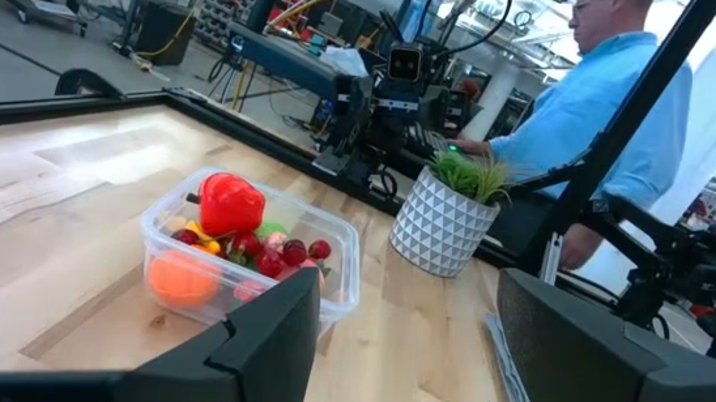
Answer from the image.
<question>The spot at pixel (180, 132) is how far from the camera? Roughly is fine. Write numbers in words.</question>
<answer>five hundred forty millimetres</answer>
<question>The spot at pixel (177, 46) is how far from the camera? Roughly is fine. Write numbers in words.</question>
<answer>three thousand six hundred forty-seven millimetres</answer>
<question>The spot at pixel (158, 56) is how far from the camera? Roughly is fine. Write numbers in words.</question>
<answer>three thousand five hundred eighty-two millimetres</answer>
<question>The spot at pixel (469, 232) is how far from the camera? Roughly is fine. Write numbers in words.</question>
<answer>five hundred thirteen millimetres</answer>
<question>The spot at pixel (103, 219) is how far from the camera? Roughly is fine. Write numbers in words.</question>
<answer>three hundred thirty-nine millimetres</answer>
<question>The spot at pixel (358, 89) is how far from the camera? Roughly is fine. Write numbers in words.</question>
<answer>six hundred nine millimetres</answer>
